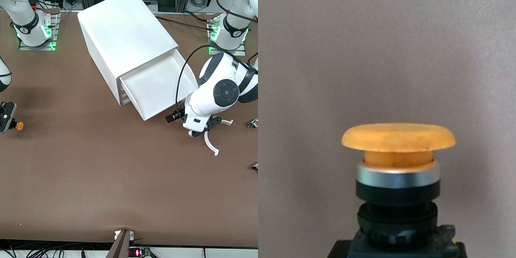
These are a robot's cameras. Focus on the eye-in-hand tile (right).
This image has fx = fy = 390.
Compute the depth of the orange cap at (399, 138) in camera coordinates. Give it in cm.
The camera is separated from the orange cap at (399, 138) by 12.9 cm.
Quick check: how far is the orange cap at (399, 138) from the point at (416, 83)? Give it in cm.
As the crow flies, the orange cap at (399, 138) to the point at (416, 83) is 8.7 cm.
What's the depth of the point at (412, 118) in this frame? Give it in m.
Looking through the camera, the point at (412, 118) is about 0.214 m away.
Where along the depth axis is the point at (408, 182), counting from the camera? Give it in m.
From the viewpoint of this photo, the point at (408, 182) is 0.127 m away.
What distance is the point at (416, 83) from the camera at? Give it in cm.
From the lens, the point at (416, 83) is about 21.0 cm away.
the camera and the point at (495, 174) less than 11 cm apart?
No.
